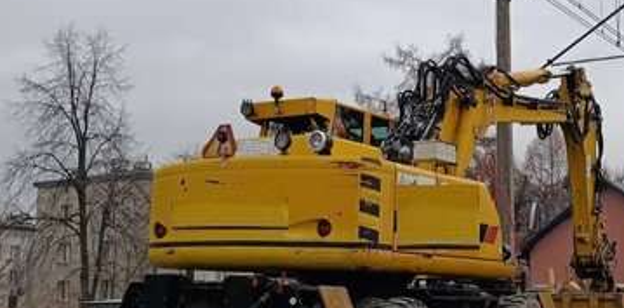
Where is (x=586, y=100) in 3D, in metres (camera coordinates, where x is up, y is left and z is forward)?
(0.79, -3.93, 12.82)

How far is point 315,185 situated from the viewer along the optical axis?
8.05 meters

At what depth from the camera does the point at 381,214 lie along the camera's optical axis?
326 inches

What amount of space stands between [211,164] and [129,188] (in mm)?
31823

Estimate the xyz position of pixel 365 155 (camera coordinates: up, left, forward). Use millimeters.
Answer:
(-15, -490, 8295)

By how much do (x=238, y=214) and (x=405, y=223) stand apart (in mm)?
1549

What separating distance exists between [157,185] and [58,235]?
32522mm

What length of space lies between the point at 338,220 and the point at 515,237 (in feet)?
18.0

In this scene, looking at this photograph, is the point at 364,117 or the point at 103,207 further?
the point at 103,207

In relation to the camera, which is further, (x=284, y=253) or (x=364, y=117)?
(x=364, y=117)

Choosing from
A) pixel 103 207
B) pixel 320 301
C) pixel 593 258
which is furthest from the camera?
pixel 103 207

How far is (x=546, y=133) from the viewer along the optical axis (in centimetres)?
1295

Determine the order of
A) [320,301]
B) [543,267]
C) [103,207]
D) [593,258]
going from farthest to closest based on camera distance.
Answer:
1. [543,267]
2. [103,207]
3. [593,258]
4. [320,301]

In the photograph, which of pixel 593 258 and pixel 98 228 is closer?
pixel 593 258

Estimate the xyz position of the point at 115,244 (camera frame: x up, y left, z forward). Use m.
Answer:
(-3.81, 8.02, 39.76)

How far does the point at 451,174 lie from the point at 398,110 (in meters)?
1.06

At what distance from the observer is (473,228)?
9308 millimetres

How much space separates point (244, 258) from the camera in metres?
8.21

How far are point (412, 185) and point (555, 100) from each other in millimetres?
4640

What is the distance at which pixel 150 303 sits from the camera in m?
8.21

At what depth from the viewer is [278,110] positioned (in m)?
9.45

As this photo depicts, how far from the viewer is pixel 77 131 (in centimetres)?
3593

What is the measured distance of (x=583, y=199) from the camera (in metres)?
12.8
